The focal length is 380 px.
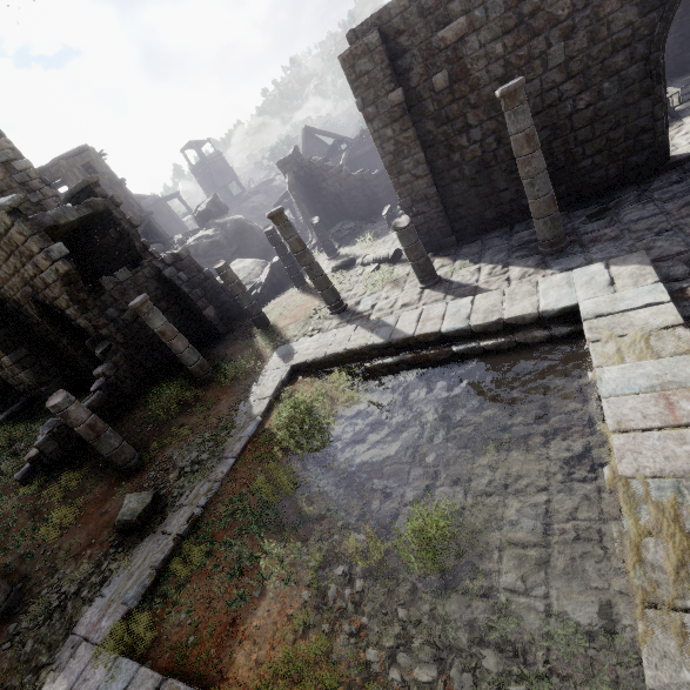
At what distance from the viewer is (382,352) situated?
381 inches

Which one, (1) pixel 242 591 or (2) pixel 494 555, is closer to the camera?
(2) pixel 494 555

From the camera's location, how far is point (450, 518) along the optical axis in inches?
215

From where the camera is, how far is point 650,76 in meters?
9.14

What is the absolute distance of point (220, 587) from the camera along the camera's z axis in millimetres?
6358

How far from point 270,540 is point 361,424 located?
2.88 m

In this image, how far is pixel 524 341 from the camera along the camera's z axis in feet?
25.5

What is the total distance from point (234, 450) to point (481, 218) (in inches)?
414

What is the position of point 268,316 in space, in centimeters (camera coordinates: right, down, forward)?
(-317, -116, 1573)

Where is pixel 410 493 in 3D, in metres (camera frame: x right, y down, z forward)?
(1.10, 2.46, 6.19)

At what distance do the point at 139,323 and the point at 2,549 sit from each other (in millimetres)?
7354

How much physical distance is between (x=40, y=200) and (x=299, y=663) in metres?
19.5

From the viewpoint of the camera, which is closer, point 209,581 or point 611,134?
point 209,581

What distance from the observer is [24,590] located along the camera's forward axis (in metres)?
8.00

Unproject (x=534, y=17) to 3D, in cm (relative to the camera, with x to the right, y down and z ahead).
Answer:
(464, -802, 924)

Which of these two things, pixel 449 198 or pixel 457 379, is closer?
pixel 457 379

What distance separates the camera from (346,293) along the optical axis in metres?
14.7

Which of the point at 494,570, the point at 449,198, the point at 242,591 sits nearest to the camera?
the point at 494,570

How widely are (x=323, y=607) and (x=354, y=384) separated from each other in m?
5.20

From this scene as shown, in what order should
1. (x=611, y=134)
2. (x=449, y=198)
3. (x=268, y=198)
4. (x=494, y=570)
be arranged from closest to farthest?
(x=494, y=570), (x=611, y=134), (x=449, y=198), (x=268, y=198)

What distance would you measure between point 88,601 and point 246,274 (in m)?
17.7

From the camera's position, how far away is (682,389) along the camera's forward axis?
460cm

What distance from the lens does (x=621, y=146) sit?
10.1m
